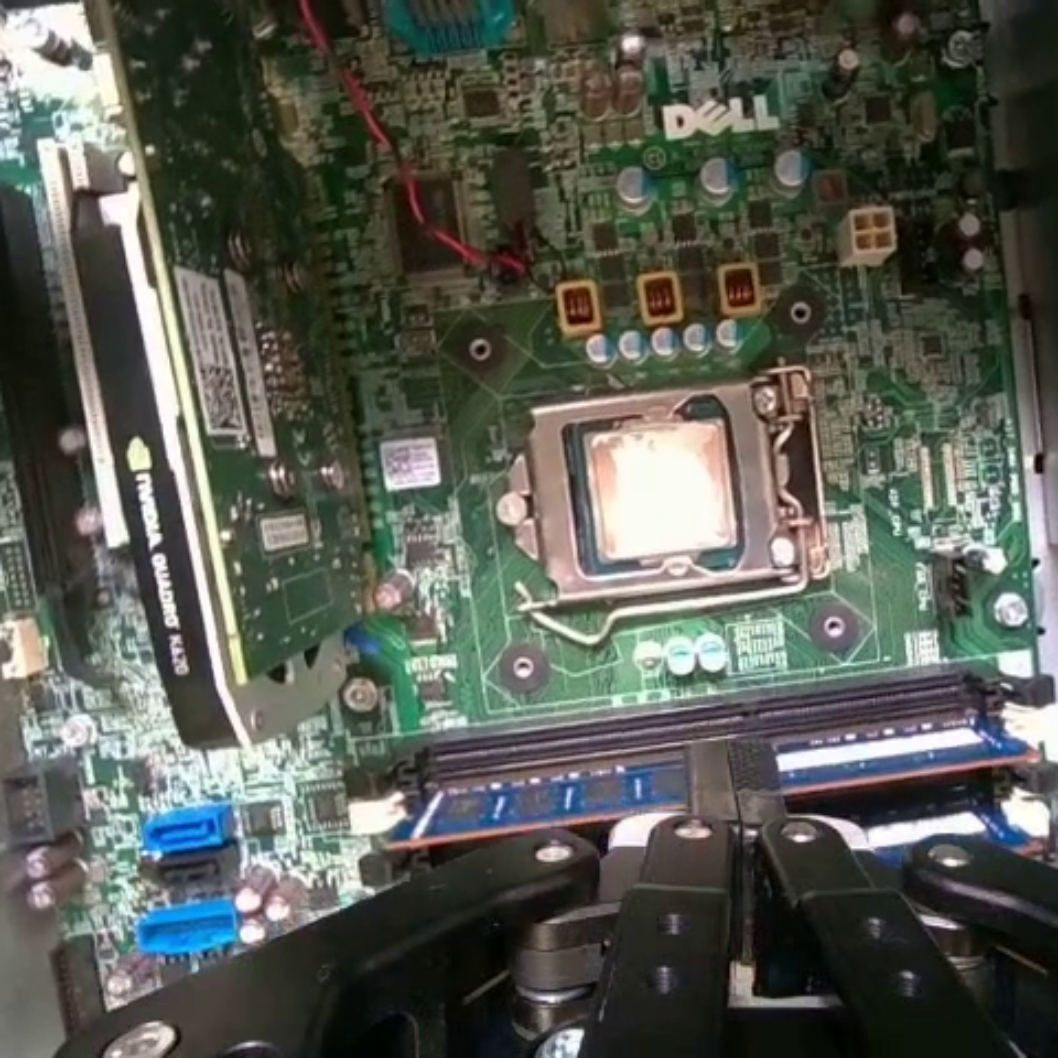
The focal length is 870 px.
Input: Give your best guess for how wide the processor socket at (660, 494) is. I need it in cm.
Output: ~5.1 cm
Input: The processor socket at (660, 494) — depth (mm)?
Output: ~201 mm
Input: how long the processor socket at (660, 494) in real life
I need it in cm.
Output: ~7.2 cm
